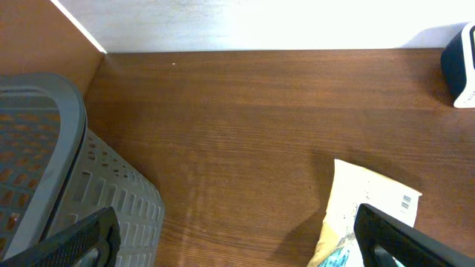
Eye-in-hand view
Looking at the gripper, is the grey perforated plastic basket seen at (x=56, y=189) off to its left or its right?
Answer: left
Tell me how much farther the gripper must advance to line up with the grey perforated plastic basket seen at (x=56, y=189). Give it in centimetres. Round it. Leave out the unit.
Answer: 6
